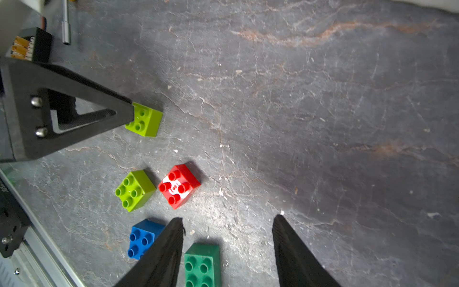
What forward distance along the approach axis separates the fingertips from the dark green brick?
2.7cm
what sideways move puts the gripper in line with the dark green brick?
left by 2.4cm
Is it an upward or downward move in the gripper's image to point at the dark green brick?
down
